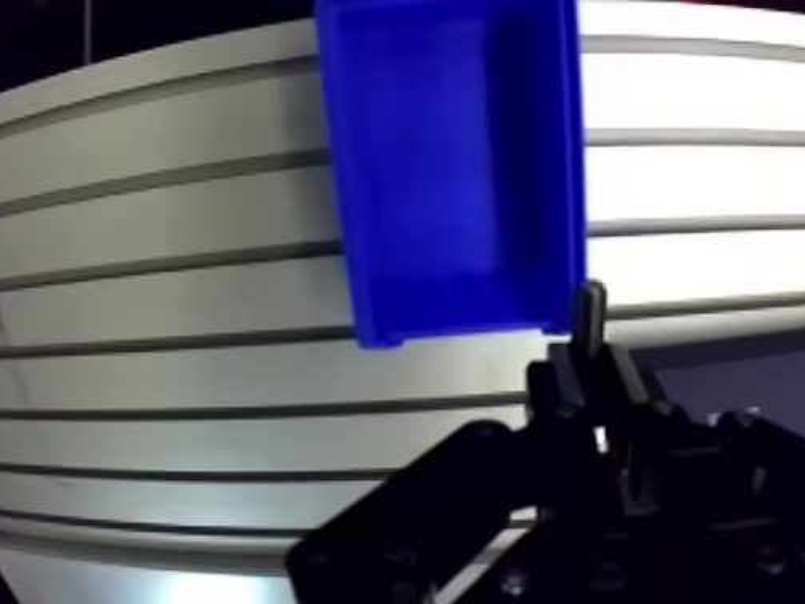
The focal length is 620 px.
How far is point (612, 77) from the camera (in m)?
0.300
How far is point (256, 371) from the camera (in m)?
0.353
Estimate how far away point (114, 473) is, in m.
0.384
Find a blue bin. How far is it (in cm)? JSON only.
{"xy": [452, 97], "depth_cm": 29.9}
